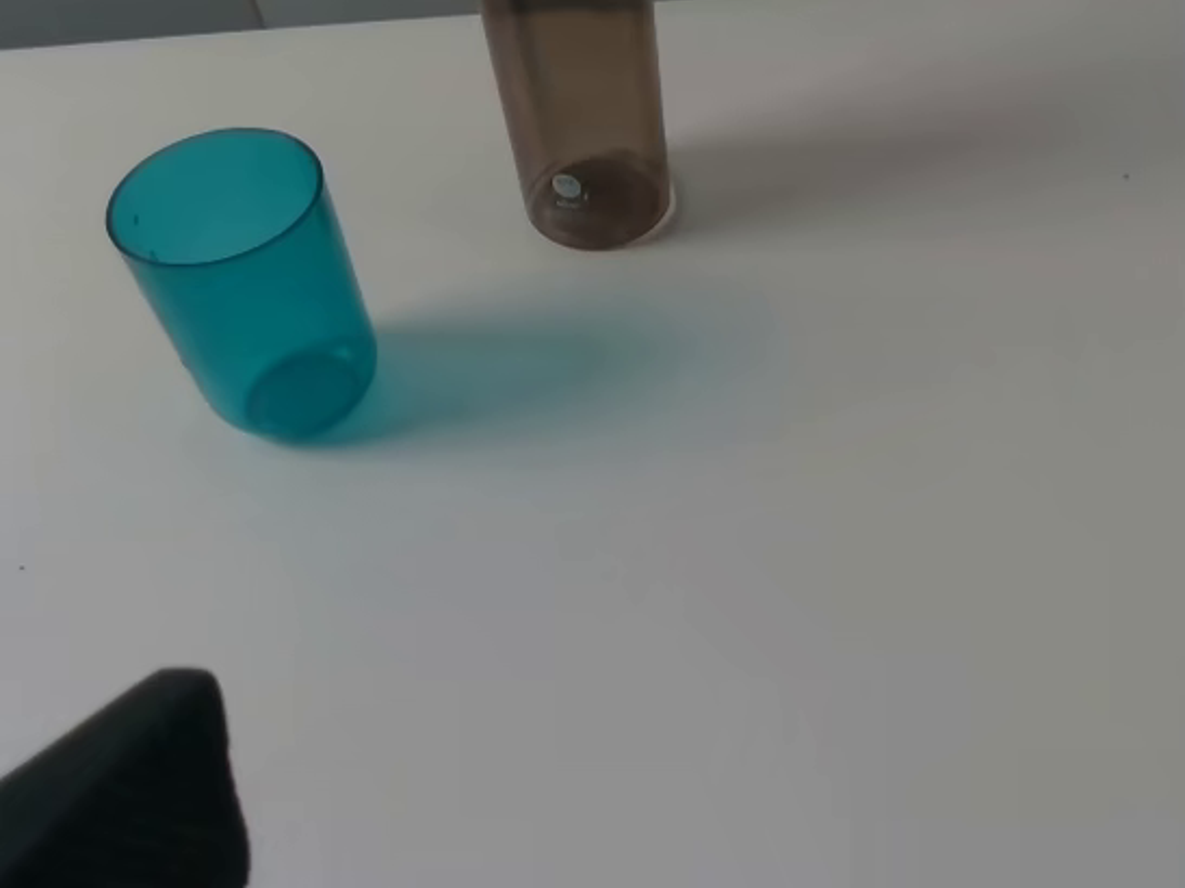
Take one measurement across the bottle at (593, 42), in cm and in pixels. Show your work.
True size ~ 6.0 cm
Opposite edges: (493, 52), (655, 37)
Size in the image = sqrt((655 - 493)**2 + (52 - 37)**2) = 163 px
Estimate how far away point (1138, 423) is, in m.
0.48
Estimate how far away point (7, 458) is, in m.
0.49
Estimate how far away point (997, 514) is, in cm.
45.4
